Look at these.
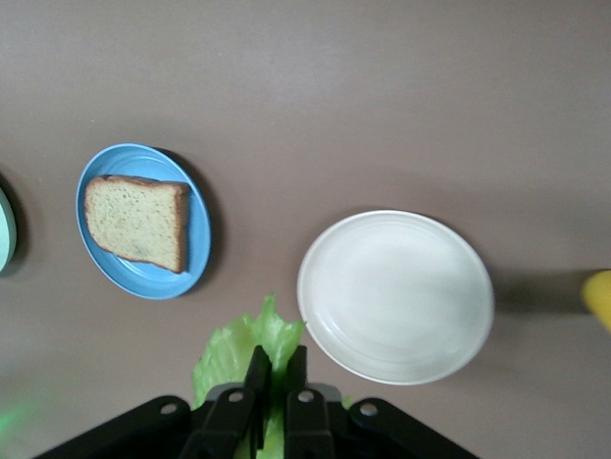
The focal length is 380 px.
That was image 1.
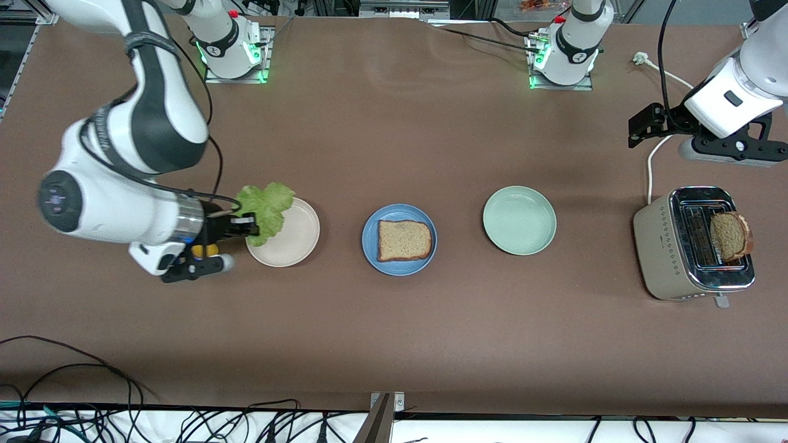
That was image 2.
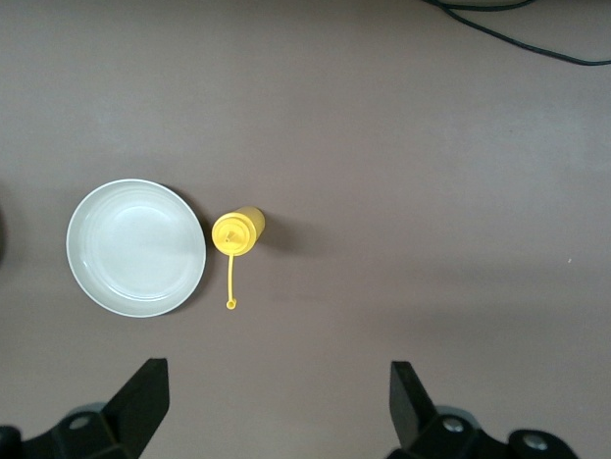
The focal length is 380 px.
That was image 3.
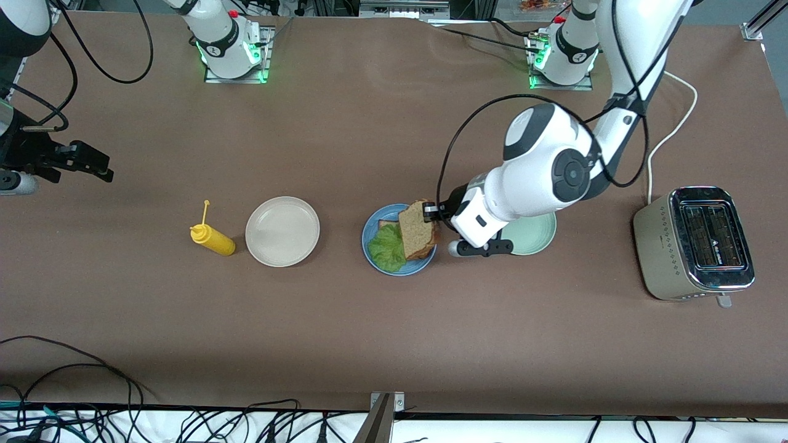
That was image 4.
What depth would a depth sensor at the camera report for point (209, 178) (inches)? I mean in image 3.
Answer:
~21.3 inches
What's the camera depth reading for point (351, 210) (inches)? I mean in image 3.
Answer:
~21.4 inches
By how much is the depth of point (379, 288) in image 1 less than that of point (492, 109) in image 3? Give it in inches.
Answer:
4.1 inches
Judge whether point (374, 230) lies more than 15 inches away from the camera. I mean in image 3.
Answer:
yes
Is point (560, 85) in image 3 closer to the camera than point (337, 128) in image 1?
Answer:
no
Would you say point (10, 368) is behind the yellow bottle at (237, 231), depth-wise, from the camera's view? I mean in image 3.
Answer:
yes
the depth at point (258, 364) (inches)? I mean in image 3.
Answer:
~22.7 inches
